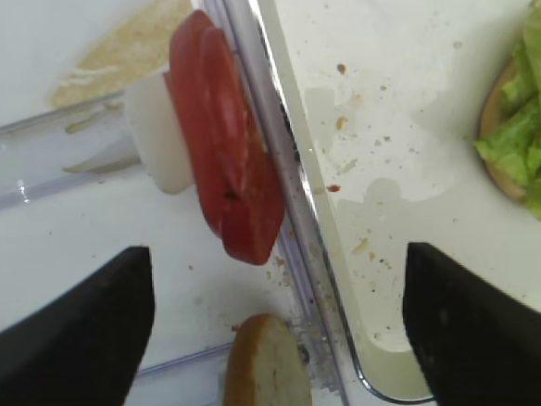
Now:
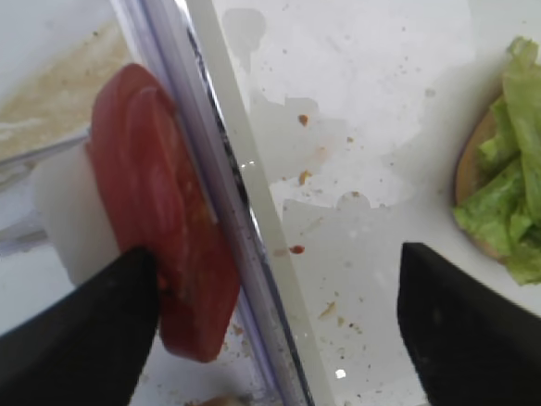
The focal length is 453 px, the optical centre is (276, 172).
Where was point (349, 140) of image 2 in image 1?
[383, 88]
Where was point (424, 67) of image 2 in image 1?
[452, 20]
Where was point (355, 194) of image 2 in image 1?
[387, 138]
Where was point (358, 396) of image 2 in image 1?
[388, 328]
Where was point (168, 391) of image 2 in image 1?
[217, 314]
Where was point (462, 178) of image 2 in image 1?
[486, 122]
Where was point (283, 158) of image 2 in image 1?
[322, 104]
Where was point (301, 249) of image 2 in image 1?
[337, 188]
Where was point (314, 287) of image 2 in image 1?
[348, 224]
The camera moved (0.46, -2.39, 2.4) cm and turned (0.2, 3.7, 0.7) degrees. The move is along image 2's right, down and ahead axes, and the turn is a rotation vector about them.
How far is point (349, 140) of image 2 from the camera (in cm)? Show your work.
Match in image 1: (383, 88)
Lens distortion: small
With the camera's turn undone = (383, 88) rotated by (-0.2, -3.7, -0.7) degrees = (351, 90)
Parallax in y = 90 - 140 = -50 px
Pixels from centre = 90 - 172 = -82 px
Depth = (focal length × move down - pixels from centre × move ahead) / parallax = (453 × (-2.39) - (-82) × 2.4) / (-50) = (-1082.67 - (-196.8)) / (-50) = -885.87 / (-50) = 17.7 cm
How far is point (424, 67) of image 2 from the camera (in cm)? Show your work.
Match in image 1: (452, 20)
Lens distortion: small
With the camera's turn undone = (452, 20) rotated by (-0.2, -3.7, -0.7) degrees = (417, 23)
Parallax in y = 23 - 67 = -44 px
Pixels from centre = 23 - 172 = -149 px
Depth = (focal length × move down - pixels from centre × move ahead) / parallax = (453 × (-2.39) - (-149) × 2.4) / (-44) = (-1082.67 - (-357.6)) / (-44) = -725.07 / (-44) = 16.5 cm
